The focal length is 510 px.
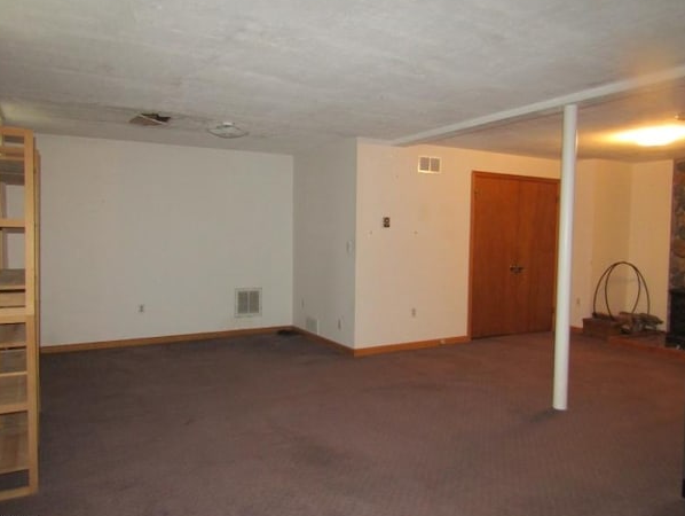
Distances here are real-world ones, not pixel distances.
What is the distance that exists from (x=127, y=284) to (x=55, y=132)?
1.93 meters

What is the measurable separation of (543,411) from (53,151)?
5.85 metres

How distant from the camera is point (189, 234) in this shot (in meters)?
6.68

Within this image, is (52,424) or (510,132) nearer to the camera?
(52,424)

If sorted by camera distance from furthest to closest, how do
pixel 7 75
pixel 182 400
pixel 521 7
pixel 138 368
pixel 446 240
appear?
1. pixel 446 240
2. pixel 138 368
3. pixel 182 400
4. pixel 7 75
5. pixel 521 7

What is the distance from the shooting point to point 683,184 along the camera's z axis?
23.4 ft

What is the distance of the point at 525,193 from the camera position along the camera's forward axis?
23.8 feet

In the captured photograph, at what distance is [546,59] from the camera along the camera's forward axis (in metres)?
3.11

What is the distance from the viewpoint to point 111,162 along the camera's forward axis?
244 inches

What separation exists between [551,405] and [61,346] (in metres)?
5.35

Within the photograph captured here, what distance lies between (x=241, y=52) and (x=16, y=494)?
9.16 feet

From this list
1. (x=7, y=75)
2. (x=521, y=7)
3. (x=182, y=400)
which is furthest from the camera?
(x=182, y=400)

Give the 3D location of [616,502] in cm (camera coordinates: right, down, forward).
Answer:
(150, 133, 277)

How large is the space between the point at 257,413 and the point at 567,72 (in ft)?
11.0

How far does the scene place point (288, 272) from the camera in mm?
7402

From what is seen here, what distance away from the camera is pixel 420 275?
21.0 ft

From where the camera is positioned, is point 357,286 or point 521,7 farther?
point 357,286

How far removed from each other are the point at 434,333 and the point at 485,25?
14.8ft

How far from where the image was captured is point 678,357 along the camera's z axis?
598 centimetres

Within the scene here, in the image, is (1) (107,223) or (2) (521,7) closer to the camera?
(2) (521,7)

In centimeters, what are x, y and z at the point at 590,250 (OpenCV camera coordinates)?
(364, -11, 746)

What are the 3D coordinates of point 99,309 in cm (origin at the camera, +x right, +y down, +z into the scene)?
(-295, 62, 618)

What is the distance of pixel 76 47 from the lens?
3.07 m
